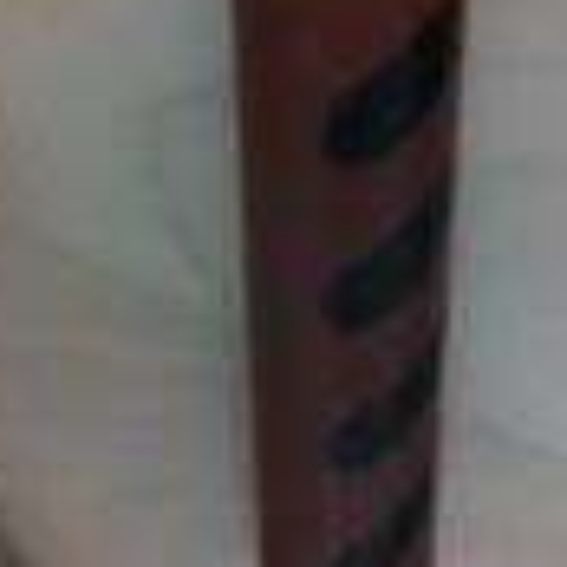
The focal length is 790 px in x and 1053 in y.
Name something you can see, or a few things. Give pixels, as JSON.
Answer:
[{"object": "round wooden board", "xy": [81, 231]}, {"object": "brown sausage stick", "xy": [342, 263]}]

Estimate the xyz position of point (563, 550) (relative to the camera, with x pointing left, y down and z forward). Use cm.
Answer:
(-3.5, 2.5, 10.1)

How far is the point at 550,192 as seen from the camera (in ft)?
0.29

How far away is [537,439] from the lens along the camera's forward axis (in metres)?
0.10

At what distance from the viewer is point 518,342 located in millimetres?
93

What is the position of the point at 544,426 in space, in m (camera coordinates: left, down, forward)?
(-0.031, 0.013, 0.096)

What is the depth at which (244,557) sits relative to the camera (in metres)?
0.10

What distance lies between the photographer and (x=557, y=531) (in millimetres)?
100

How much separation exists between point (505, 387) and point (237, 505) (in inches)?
1.33

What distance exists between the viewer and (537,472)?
0.316 ft

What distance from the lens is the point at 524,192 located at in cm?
8.8

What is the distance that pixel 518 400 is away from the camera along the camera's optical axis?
0.10 m
